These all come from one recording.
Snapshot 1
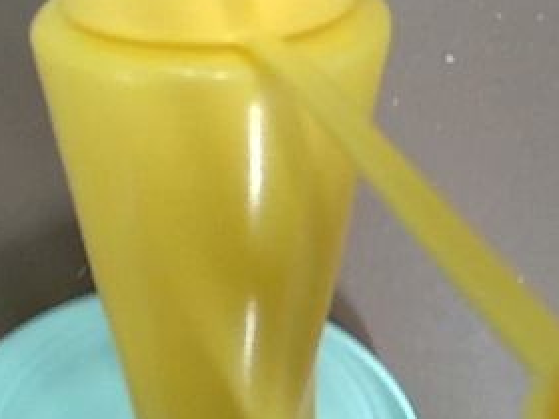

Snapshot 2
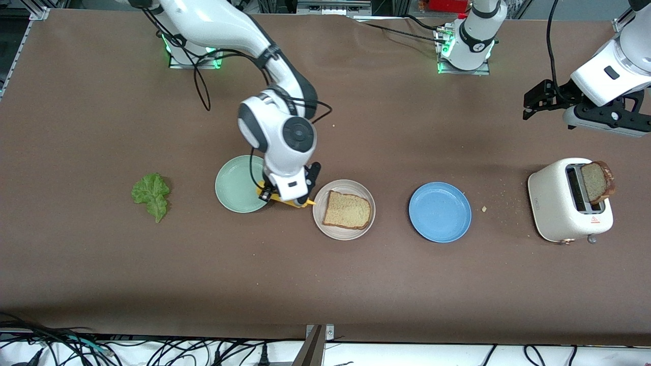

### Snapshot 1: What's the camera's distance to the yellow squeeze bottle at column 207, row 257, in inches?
3.7 in.

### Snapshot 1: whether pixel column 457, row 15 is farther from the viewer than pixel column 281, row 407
Yes.

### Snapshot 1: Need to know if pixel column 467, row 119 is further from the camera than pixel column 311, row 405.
Yes.

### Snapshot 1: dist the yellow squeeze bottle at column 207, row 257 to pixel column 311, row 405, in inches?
2.5 in.

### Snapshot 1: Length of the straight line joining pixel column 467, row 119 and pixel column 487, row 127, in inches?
0.3 in.

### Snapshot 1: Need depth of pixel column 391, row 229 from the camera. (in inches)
11.6 in.

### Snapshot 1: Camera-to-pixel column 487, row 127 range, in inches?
11.2 in.

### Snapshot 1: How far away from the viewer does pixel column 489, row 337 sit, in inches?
12.4 in.

